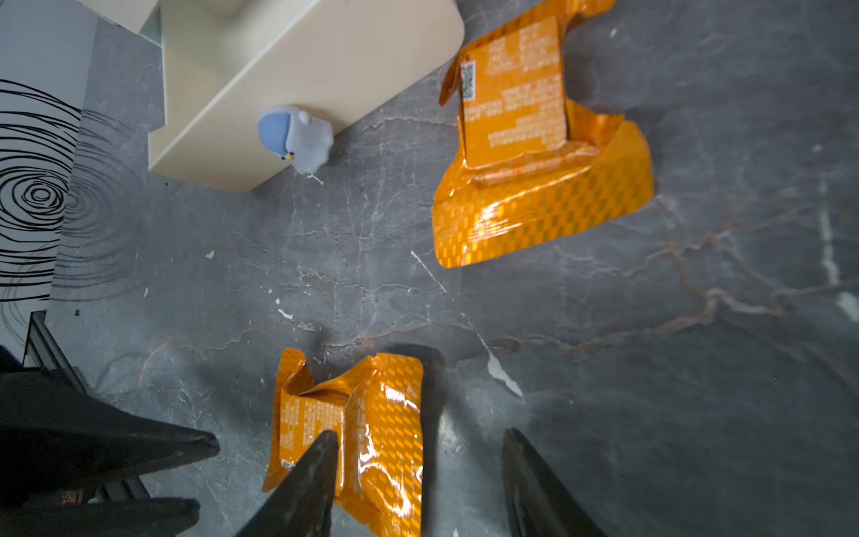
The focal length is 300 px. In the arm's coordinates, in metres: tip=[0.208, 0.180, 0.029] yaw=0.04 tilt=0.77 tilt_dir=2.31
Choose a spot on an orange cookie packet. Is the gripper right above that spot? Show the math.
Orange cookie packet: pixel (550, 170)
Going straight down, the gripper lands at: (455, 414)
Offset right in the picture ≈ 0.038 m
Offset up in the picture ≈ 0.078 m
Picture right, in the arm's axes = (cos(yaw), sin(yaw)) = (cos(0.04), sin(0.04)) = (0.999, 0.040)
Picture up, in the arm's axes = (-sin(yaw), cos(yaw)) = (-0.040, 0.999)
Move = offset right · picture right + offset up · picture up = 0.038 · (0.999, 0.040) + 0.078 · (-0.040, 0.999) = (0.035, 0.079) m
Goal = tip + move = (0.208, 0.180) + (0.035, 0.079) = (0.243, 0.259) m
Length of the move = √(0.035² + 0.079²) = 0.086 m
Lined up (within 0.02 m)? 0.086 ≥ 0.02, so no
